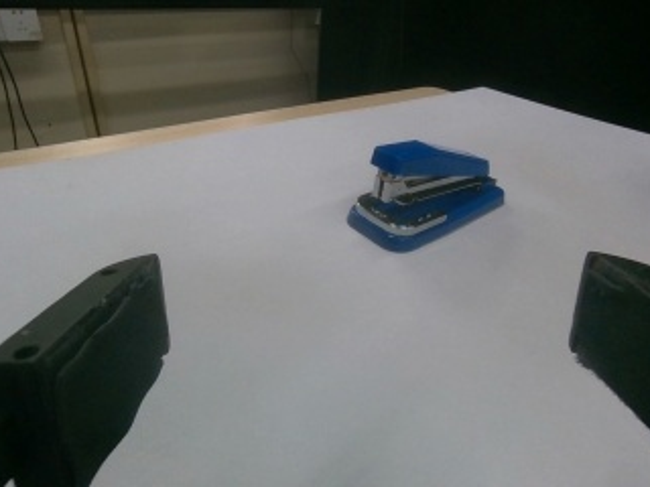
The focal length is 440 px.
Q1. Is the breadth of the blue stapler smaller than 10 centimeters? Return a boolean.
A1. True

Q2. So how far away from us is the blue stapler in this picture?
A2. About 31.2 centimeters.

